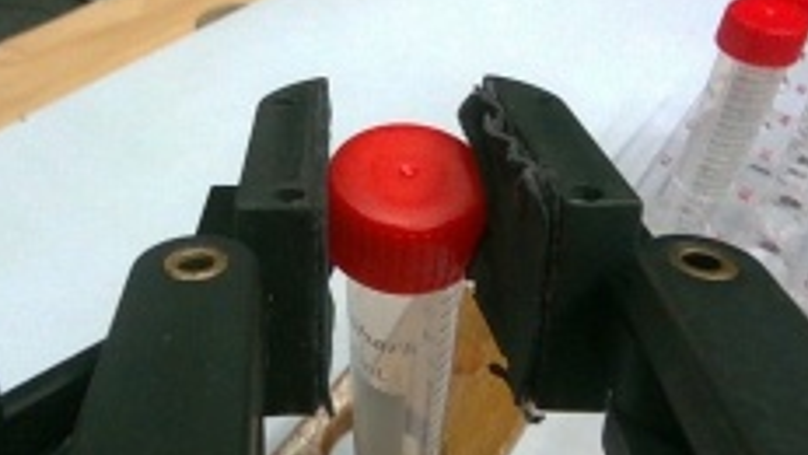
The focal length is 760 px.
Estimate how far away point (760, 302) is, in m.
0.064
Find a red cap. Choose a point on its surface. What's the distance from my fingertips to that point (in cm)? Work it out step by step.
Where the fingertips would meet: pixel (397, 170), depth ≈ 11.4 cm
Red cap: pixel (407, 215), depth ≈ 8.3 cm
Forward = object depth - fingertip depth = 8.3 - 11.4 = -3.1 cm
Right of the fingertips ≈ -0.1 cm
Down from the fingertips ≈ 0.3 cm
Distance = sqrt(forward^2 + right^2 + down^2) = sqrt((-3.1)^2 + (-0.1)^2 + 0.3^2) = 3.1 cm
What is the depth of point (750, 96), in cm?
20.4
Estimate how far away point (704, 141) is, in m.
0.220
